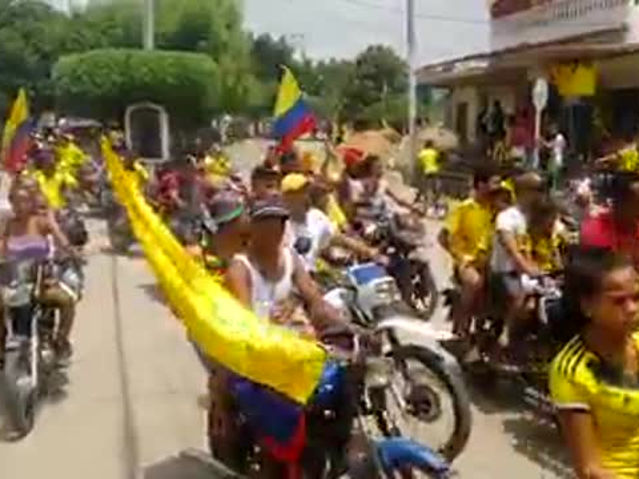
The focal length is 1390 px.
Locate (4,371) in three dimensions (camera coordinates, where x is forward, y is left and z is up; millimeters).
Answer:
(8040, 1831, -771)

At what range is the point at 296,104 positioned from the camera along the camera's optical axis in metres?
15.7

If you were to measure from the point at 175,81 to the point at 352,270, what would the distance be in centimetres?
2128

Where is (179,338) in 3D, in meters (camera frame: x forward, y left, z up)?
(11.61, 1.18, -0.83)

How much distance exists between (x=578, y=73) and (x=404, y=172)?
10.9 metres

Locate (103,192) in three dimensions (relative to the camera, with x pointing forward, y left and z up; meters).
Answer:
(22.04, 3.44, 0.75)

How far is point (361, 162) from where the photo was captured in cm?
1219

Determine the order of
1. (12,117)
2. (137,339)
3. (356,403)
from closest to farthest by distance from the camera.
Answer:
(356,403), (137,339), (12,117)

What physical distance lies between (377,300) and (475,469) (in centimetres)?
110

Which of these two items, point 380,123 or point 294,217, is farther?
point 380,123

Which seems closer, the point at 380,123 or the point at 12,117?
the point at 12,117

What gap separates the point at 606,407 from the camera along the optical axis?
335 centimetres

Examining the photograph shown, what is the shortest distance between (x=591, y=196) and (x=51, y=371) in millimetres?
5575

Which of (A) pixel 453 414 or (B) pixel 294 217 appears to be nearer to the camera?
(A) pixel 453 414

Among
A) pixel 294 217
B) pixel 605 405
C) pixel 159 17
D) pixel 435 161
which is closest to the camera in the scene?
pixel 605 405

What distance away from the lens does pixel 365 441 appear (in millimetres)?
5354

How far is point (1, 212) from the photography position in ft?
30.0

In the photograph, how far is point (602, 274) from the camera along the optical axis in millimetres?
3379

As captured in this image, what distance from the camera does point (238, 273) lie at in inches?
232

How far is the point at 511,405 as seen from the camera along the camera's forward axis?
8.84 metres

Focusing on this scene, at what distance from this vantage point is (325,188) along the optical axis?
1051 cm

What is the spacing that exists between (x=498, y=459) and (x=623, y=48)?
16255mm

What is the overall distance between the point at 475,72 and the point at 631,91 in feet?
21.7
